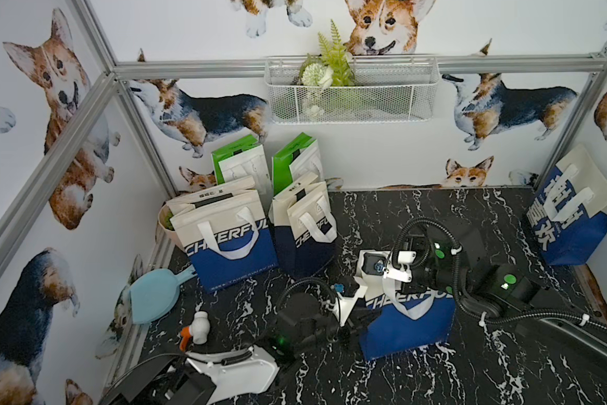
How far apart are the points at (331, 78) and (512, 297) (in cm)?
57.2
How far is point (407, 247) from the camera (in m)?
0.650
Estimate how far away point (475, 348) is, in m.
0.911
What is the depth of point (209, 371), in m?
0.500
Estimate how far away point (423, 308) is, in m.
0.813
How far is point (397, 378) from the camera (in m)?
0.868
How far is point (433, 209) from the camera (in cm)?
119.4
